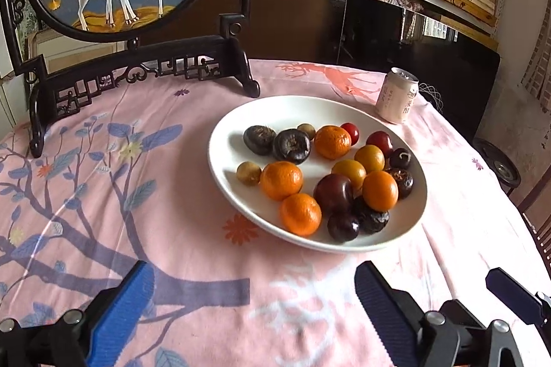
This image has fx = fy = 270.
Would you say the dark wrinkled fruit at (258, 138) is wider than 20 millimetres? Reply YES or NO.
YES
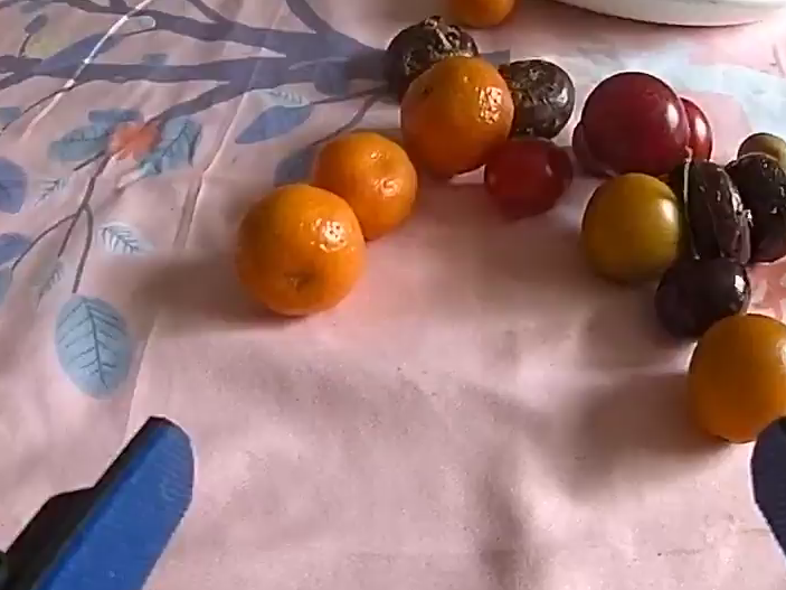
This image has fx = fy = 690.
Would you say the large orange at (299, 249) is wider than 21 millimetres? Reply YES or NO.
YES
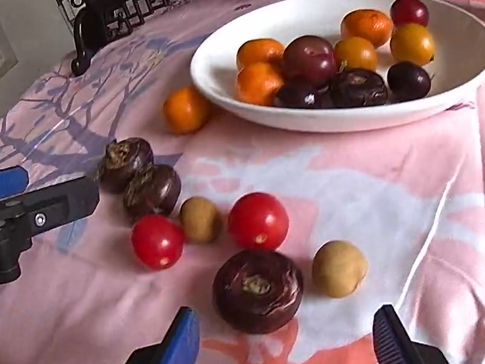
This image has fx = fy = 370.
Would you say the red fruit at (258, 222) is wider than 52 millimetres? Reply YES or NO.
NO
